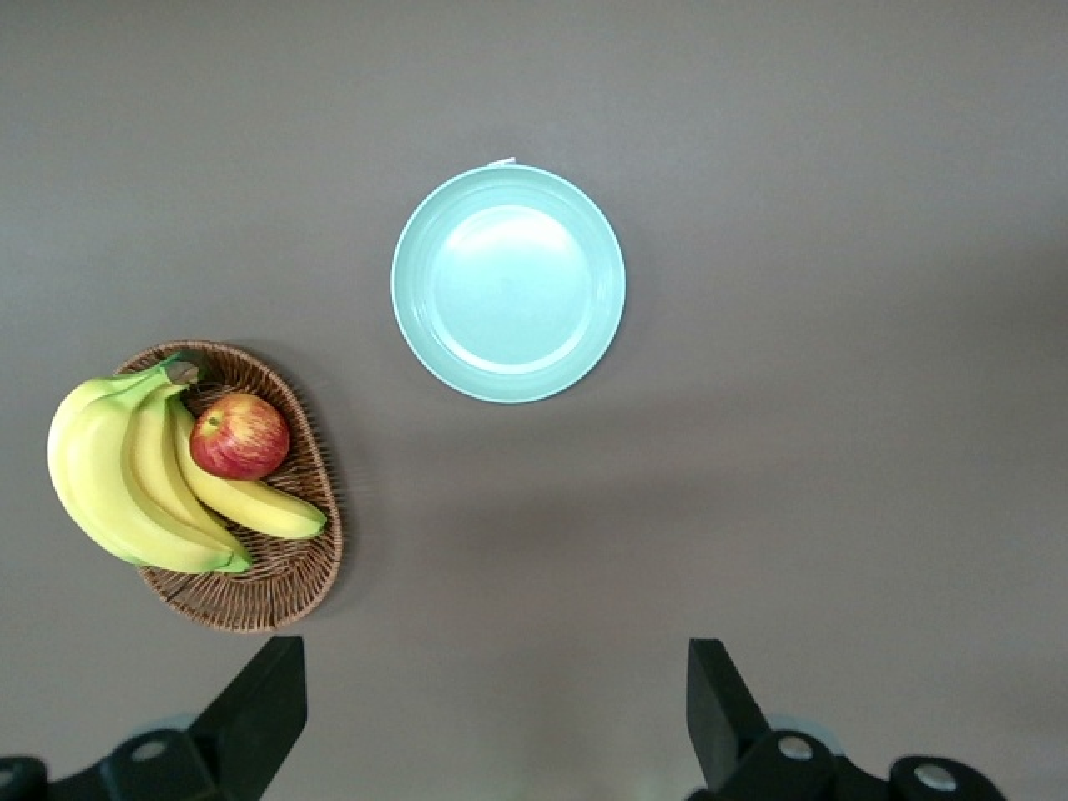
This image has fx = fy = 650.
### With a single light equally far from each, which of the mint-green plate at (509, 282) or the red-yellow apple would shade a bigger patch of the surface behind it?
The mint-green plate

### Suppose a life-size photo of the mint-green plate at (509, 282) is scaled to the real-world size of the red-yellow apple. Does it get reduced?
Yes

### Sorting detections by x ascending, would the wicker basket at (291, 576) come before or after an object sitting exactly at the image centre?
Before

